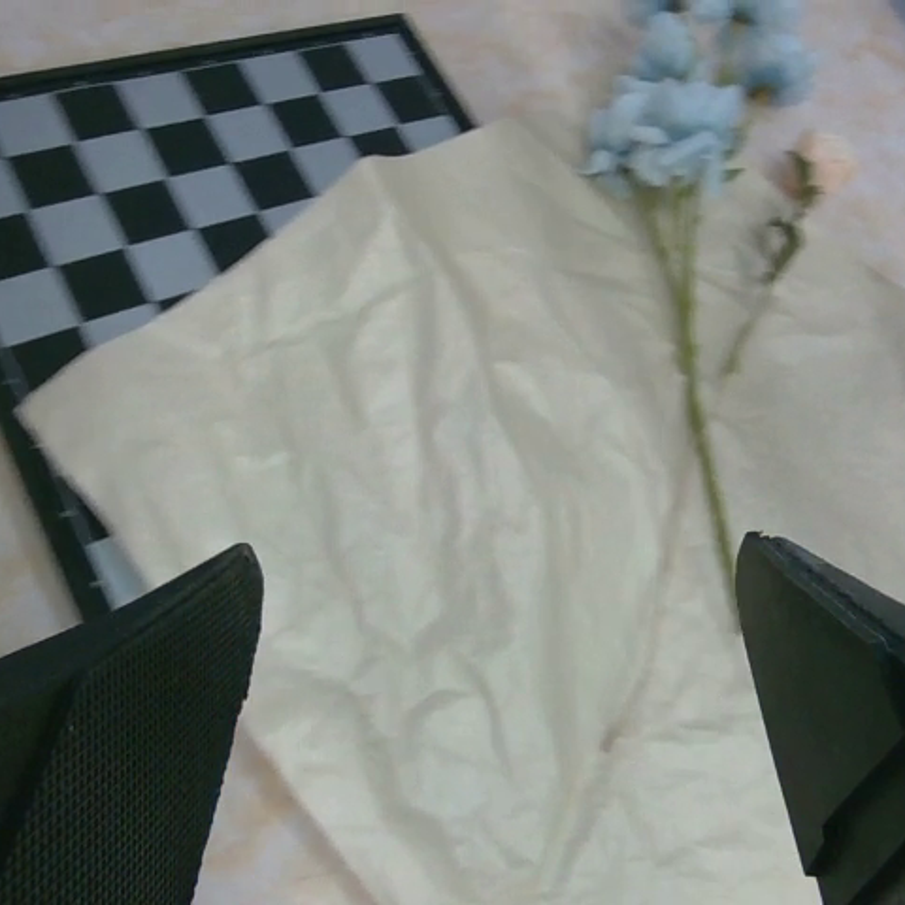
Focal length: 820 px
Suppose the chessboard at 98,178 moved straight down the image without any sideways drift. Would it end up in the left half of the frame?
(a) yes
(b) no
Answer: a
If a hook dragged the chessboard at 98,178 horizontally until it reached the nearer side edge of the picture, would it move right or left?
(a) right
(b) left
Answer: b
